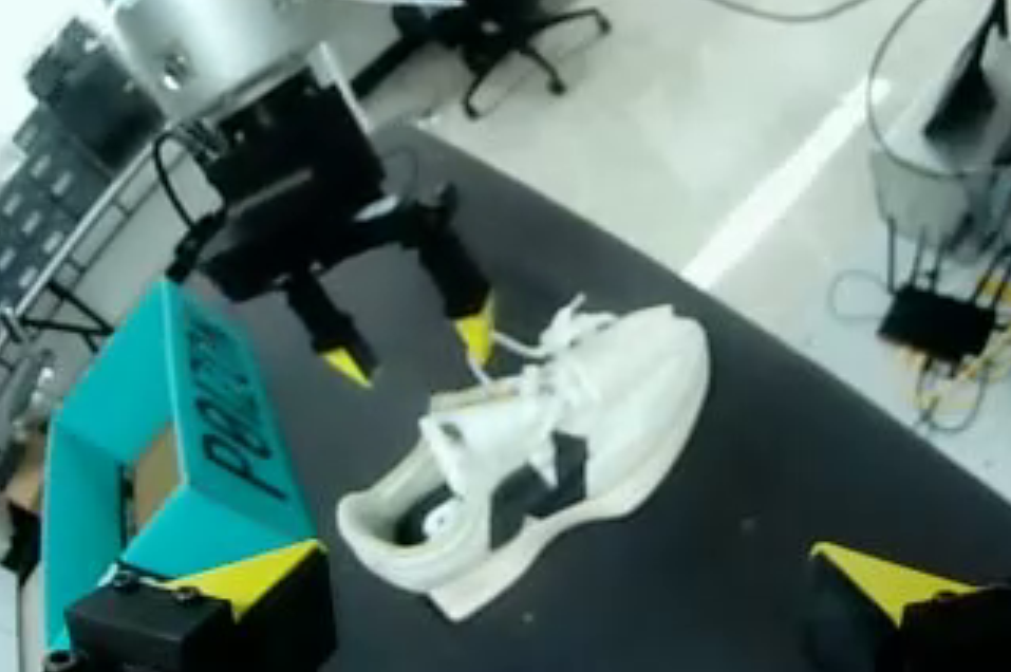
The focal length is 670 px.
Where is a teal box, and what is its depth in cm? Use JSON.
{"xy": [185, 378], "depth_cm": 58.6}
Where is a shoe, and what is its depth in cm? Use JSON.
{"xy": [524, 458], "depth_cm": 42.8}
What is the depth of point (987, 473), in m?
0.88
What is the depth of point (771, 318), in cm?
137.5
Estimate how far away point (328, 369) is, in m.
0.72
